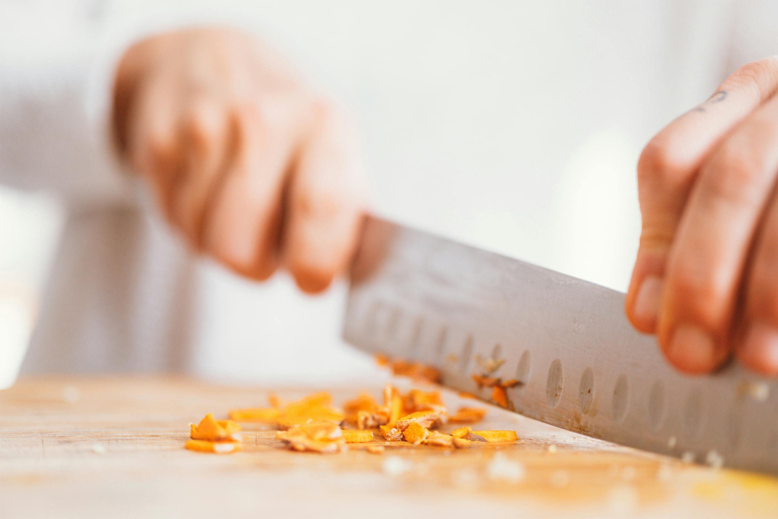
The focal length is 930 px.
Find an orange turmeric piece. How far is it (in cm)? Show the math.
Position in the image: (309, 442)
Edge pixels: (275, 434), (345, 444)
Size in the image = sqrt((345 - 275)**2 + (444 - 434)**2) = 71 px
True size ~ 1.9 cm
Depth = focal length * true size / size in the image = 930 * 1.9 / 71 = 24.9 cm
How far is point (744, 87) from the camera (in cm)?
24.2
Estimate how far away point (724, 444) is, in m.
0.23
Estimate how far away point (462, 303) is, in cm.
32.1
